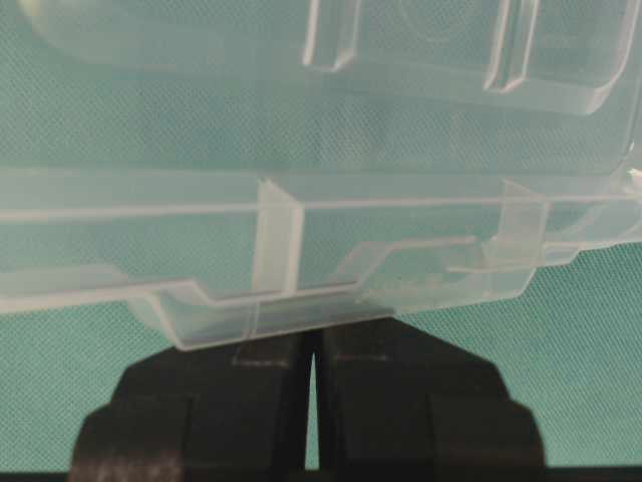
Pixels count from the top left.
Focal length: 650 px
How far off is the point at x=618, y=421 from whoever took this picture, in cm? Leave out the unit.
24.4
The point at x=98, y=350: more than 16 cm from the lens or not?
yep
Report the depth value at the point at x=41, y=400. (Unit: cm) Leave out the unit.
21.0
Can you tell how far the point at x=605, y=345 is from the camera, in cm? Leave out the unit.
23.2
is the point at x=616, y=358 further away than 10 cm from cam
yep
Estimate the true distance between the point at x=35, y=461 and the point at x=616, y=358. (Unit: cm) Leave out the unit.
20.5
